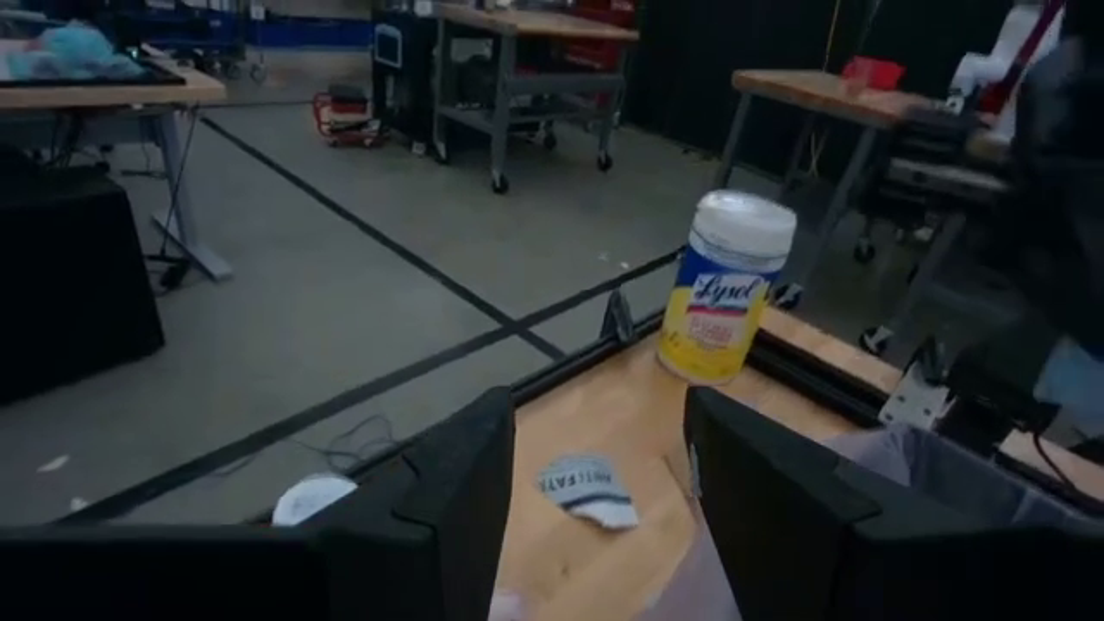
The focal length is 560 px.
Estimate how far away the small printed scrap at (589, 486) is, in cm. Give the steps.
Physical span ≈ 8.6 cm
Opposite edges: (545, 469), (632, 503)
Apparent span = sqrt((632 - 545)^2 + (503 - 469)^2) = 93 px
Distance from the camera = focal length * physical span / apparent span = 560 * 8.6 / 93 = 51.8 cm
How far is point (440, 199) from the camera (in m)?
3.343
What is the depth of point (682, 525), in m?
0.497
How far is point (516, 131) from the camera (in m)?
4.631
